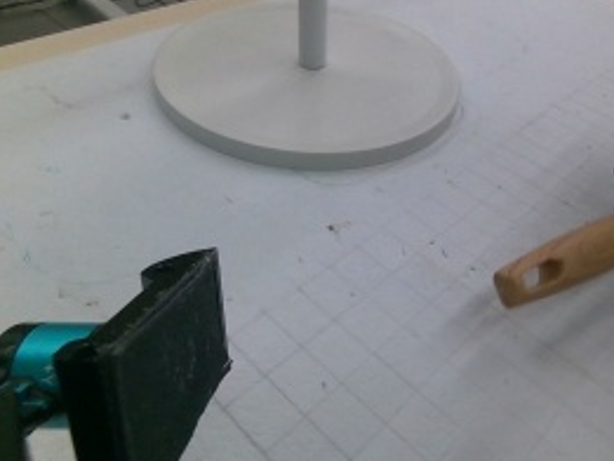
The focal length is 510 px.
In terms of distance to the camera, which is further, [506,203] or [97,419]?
[506,203]

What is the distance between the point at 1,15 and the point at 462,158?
193.2 cm

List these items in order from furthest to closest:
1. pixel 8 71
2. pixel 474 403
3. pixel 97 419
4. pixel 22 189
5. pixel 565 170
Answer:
pixel 8 71, pixel 565 170, pixel 22 189, pixel 474 403, pixel 97 419

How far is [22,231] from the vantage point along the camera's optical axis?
26.0 centimetres

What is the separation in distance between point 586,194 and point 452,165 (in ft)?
0.27

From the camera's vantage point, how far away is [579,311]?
0.23 meters

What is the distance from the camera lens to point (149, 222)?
0.27 m

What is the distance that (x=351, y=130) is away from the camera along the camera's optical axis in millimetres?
309

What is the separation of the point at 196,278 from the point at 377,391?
0.13 metres

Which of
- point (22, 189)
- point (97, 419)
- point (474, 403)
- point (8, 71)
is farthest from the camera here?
point (8, 71)

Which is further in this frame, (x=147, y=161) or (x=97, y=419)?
(x=147, y=161)

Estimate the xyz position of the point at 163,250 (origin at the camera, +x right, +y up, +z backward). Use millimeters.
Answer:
(-66, -10, -252)

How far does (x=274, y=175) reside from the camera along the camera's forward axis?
11.56 inches

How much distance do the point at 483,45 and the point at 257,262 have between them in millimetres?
303

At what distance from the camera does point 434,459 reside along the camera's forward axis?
0.18 meters

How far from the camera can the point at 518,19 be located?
467mm

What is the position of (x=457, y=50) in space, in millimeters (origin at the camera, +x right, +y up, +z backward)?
(125, 149, -415)

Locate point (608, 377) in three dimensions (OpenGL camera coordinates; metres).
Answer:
(0.130, -0.064, -0.202)

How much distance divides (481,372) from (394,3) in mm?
383

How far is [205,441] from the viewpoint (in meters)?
0.19

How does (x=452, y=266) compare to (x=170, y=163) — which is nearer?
(x=452, y=266)

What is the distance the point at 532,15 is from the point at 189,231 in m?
0.41

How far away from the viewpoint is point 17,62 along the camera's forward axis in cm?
37.1
